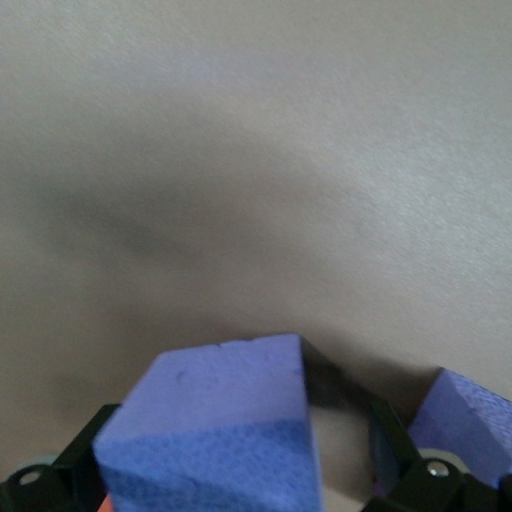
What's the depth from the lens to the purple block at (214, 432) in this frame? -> About 106 millimeters.
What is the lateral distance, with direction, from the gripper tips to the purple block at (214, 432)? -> 5 millimeters left.
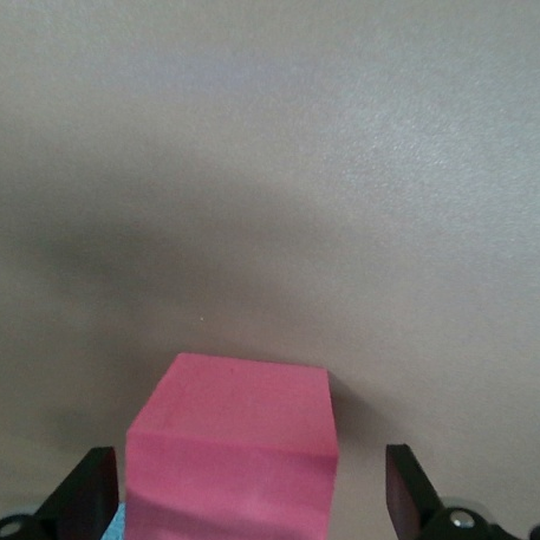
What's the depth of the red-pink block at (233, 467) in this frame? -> About 121 millimeters.
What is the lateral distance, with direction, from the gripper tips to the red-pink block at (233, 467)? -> 3 millimeters left.
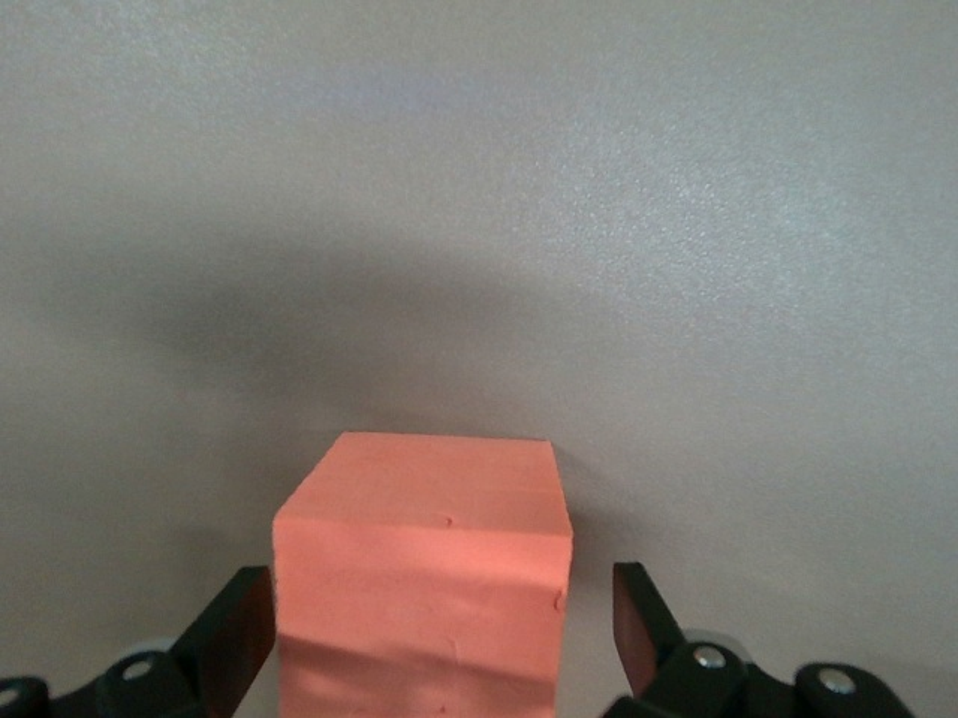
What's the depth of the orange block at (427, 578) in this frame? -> About 116 millimeters.
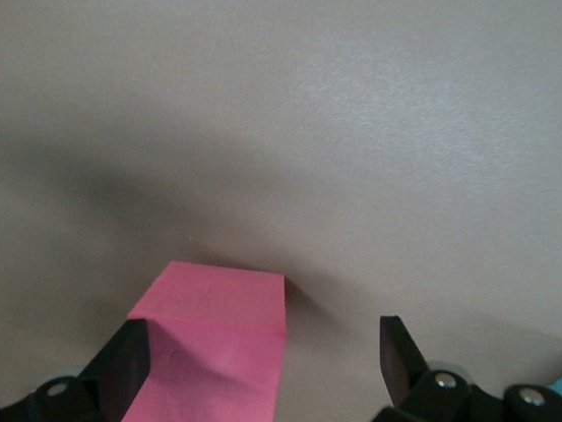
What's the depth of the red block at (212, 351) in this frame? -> About 143 millimeters.
